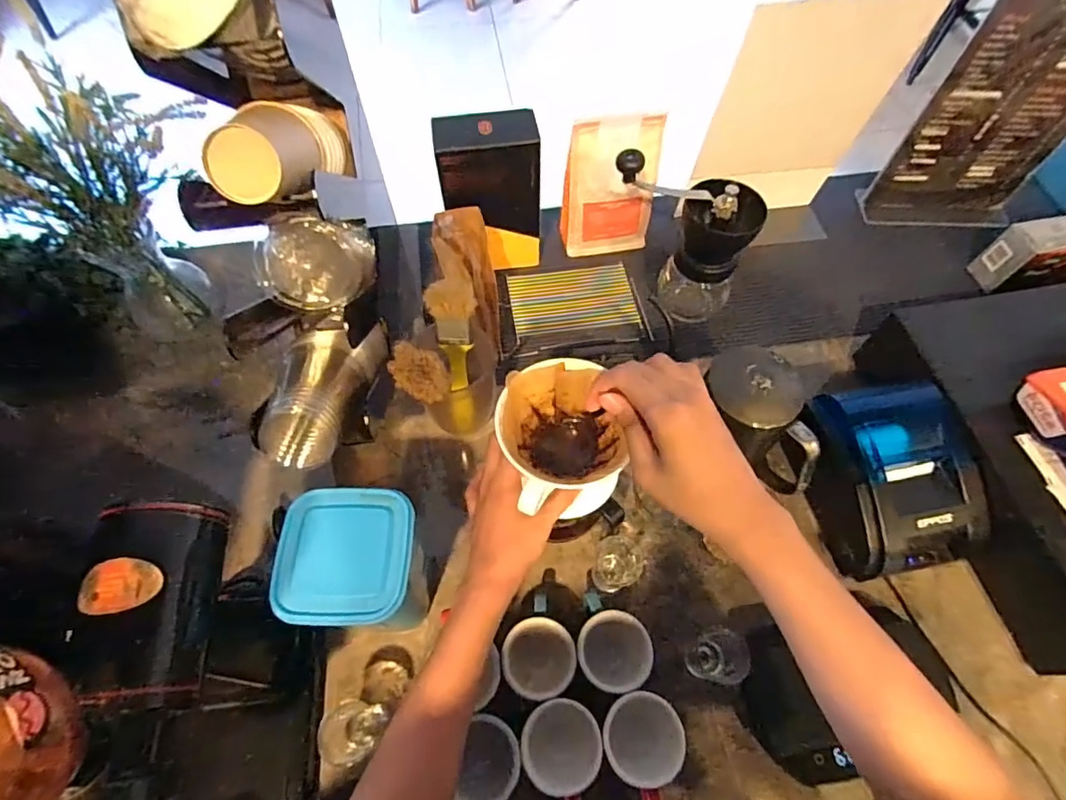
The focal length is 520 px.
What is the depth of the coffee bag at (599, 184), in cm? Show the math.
Opposite edges: (622, 115), (600, 255)
Real size ≈ 18.4 cm
Size in pixels = √((622 − 600)² + (255 − 115)²) = 142 px
Depth = focal length × real size / size in pixels = 520 × 18.4 / 142 = 67.4 cm
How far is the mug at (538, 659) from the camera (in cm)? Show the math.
Opposite edges: (538, 616), (538, 702)
Real size ≈ 7.6 cm
Size in pixels = 702 − 616 = 86 px
Depth = focal length × real size / size in pixels = 520 × 7.6 / 86 = 46.0 cm
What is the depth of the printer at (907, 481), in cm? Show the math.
Opposite edges: (872, 387), (913, 569)
Real size ≈ 19.0 cm
Size in pixels = √((913 − 872)² + (569 − 387)²) = 187 px
Depth = focal length × real size / size in pixels = 520 × 19.0 / 187 = 52.8 cm
